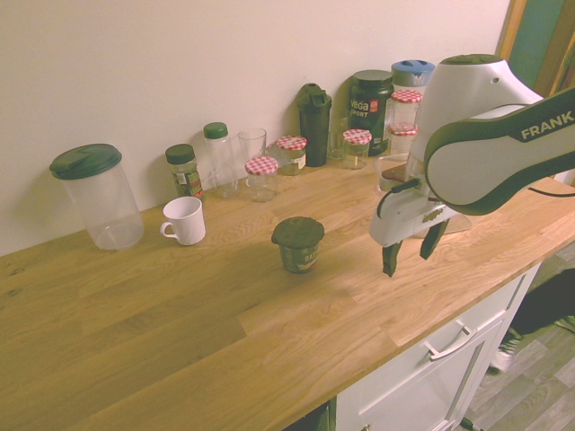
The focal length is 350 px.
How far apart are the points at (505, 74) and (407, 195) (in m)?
0.18
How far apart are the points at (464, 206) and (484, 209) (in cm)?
1.9
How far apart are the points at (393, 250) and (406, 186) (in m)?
0.12
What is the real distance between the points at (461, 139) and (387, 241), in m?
0.21
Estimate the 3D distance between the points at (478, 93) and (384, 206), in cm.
17.5
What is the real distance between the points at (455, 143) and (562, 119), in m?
0.09
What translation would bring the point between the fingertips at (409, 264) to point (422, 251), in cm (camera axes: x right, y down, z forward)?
3.1, -2.1, 1.7
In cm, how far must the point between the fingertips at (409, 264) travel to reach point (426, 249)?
4.3
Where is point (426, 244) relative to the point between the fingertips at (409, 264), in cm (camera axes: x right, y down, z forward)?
3.2, -3.5, 0.4
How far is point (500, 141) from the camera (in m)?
0.32
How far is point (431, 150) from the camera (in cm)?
37.6
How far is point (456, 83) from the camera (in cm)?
40.8
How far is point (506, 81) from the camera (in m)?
0.39
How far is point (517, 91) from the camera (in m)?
0.39
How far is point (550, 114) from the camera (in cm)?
28.4
